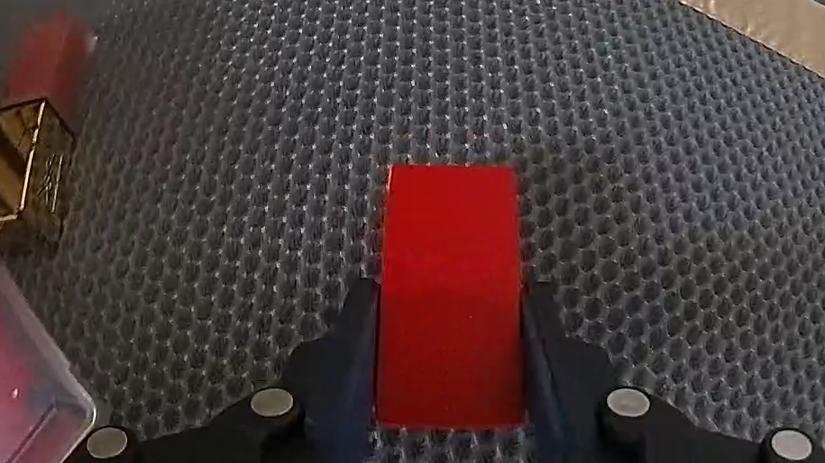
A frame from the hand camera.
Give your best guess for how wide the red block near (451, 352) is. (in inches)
About 1.1 inches.

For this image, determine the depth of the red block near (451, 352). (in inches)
Its depth is about 4.2 inches.

